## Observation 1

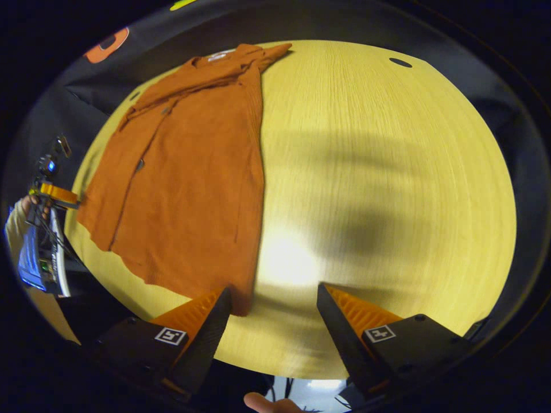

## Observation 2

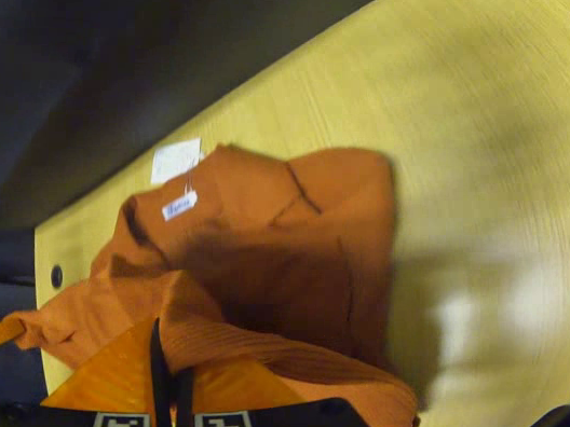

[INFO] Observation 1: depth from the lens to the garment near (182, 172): 19.2 centimetres
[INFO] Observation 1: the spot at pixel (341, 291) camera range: 12.5 centimetres
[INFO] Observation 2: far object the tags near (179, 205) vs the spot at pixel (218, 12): The tags near (179, 205)
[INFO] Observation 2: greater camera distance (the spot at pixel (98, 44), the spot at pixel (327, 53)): The spot at pixel (327, 53)
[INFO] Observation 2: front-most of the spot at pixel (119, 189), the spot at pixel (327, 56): The spot at pixel (327, 56)
